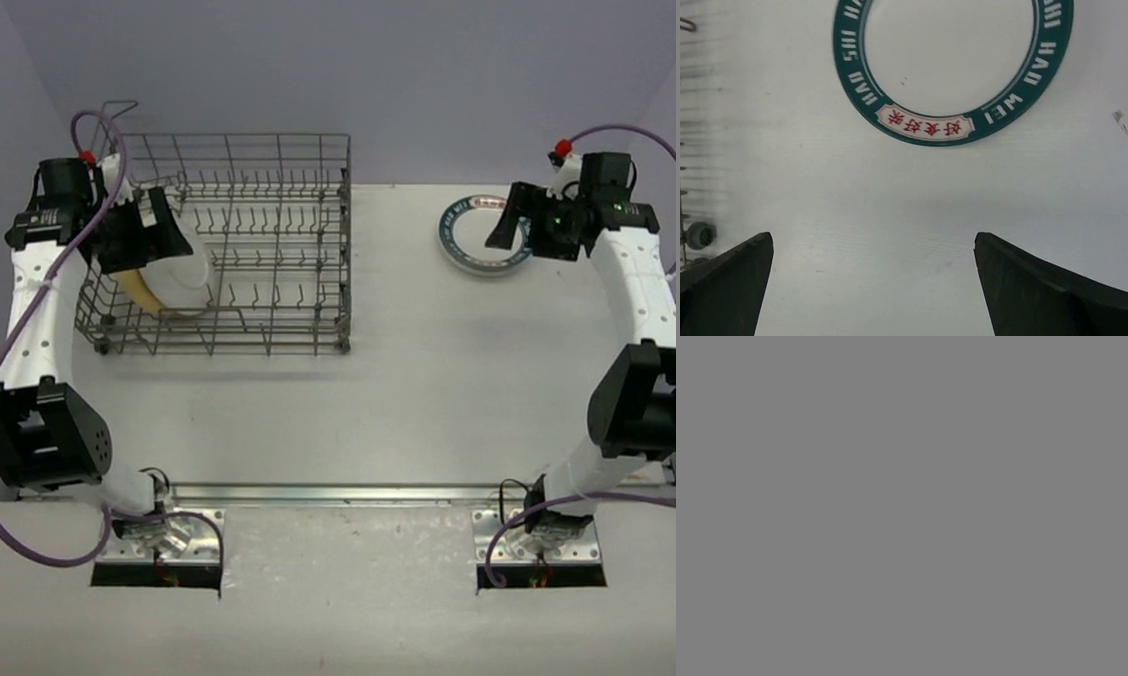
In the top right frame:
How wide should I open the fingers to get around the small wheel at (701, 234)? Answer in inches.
About 1.4 inches.
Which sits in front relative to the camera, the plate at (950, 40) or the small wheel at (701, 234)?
The plate.
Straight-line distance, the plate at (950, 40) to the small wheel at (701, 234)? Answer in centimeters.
About 36.3 centimeters.
